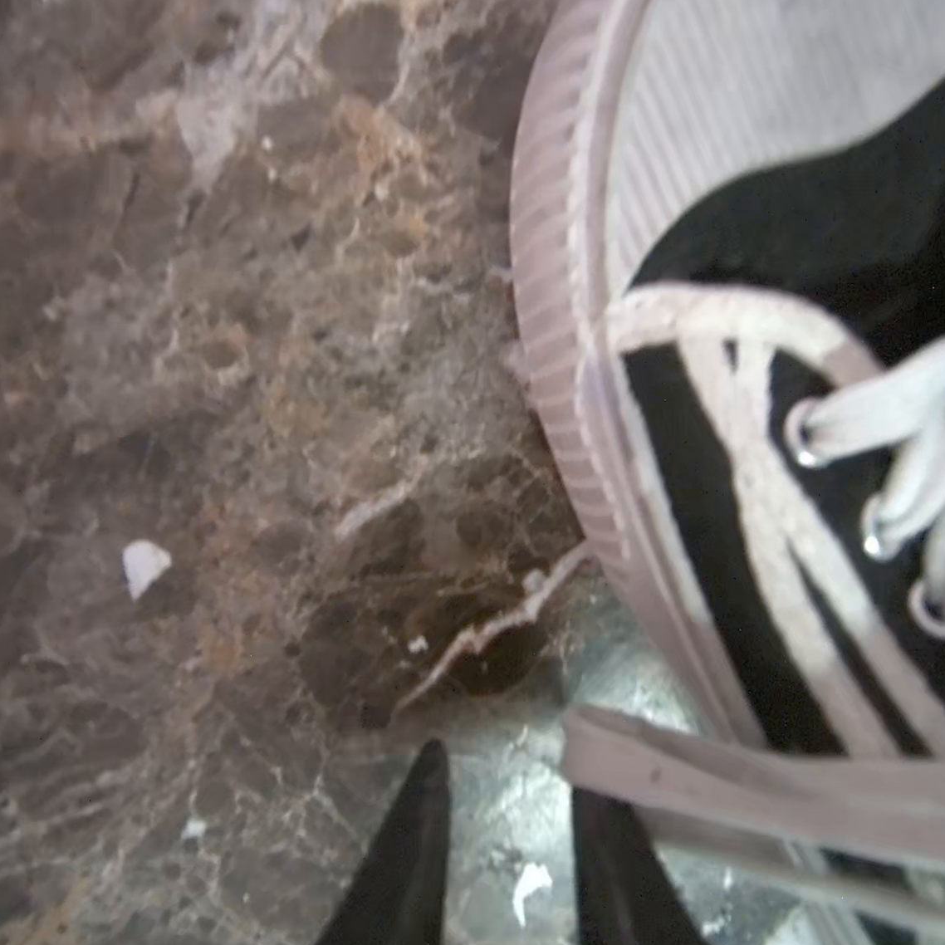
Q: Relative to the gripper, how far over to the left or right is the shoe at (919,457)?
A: right 5.8 cm
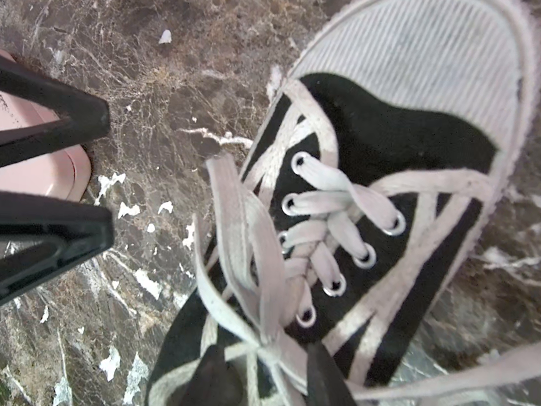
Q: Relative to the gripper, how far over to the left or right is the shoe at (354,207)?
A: right 3.3 cm
